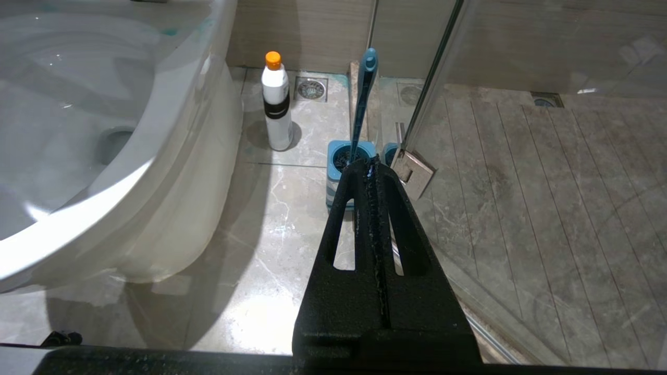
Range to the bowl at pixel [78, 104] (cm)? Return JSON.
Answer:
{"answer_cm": 59.5}
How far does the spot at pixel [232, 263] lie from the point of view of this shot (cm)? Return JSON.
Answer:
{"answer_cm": 74.4}
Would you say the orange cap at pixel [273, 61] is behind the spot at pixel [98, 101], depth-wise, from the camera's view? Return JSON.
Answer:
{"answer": true}
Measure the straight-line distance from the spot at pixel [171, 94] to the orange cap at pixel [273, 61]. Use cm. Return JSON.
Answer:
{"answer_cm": 30.2}
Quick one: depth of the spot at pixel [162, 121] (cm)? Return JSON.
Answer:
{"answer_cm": 42.6}
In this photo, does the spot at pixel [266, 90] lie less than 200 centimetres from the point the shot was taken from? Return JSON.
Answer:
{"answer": true}
